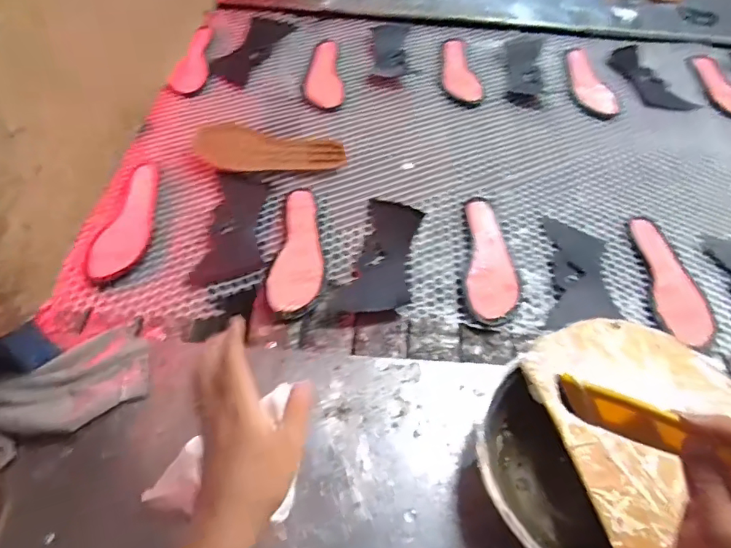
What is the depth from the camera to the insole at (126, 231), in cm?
69.6
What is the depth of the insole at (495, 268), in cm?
68.3
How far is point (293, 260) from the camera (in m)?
0.664
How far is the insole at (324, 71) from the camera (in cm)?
93.9
